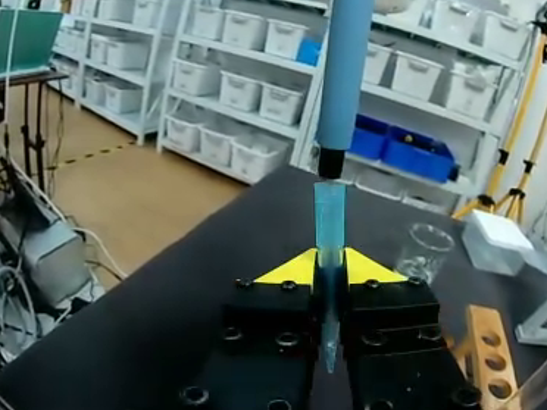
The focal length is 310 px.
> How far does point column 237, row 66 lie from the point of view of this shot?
Approximately 94.8 in.
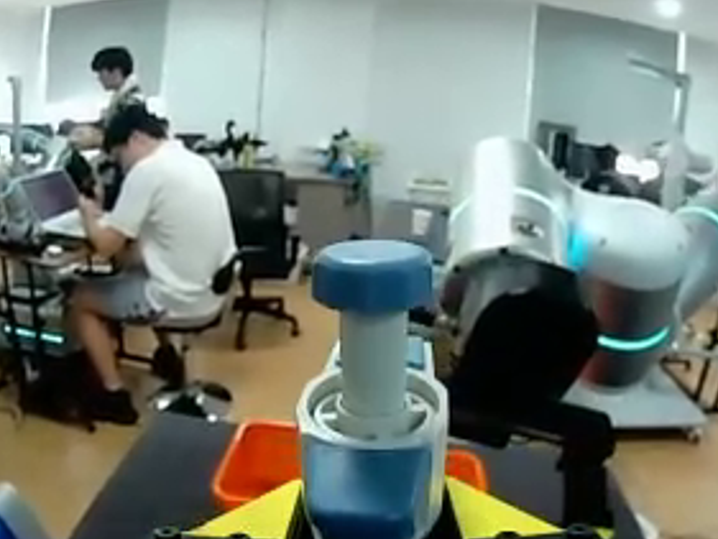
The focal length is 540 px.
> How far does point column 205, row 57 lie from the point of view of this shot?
Approximately 198.7 in.
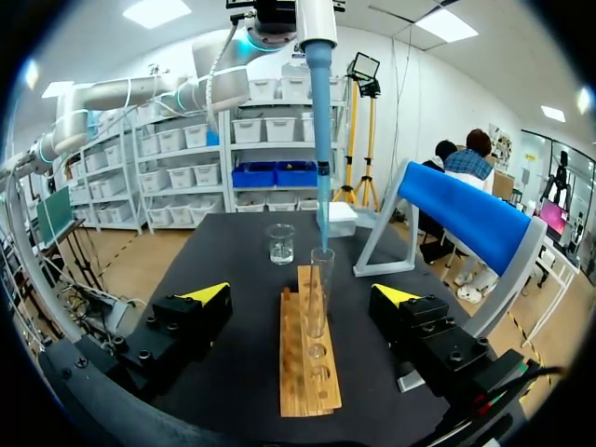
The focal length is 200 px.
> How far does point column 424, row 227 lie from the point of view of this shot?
Approximately 60.3 in.
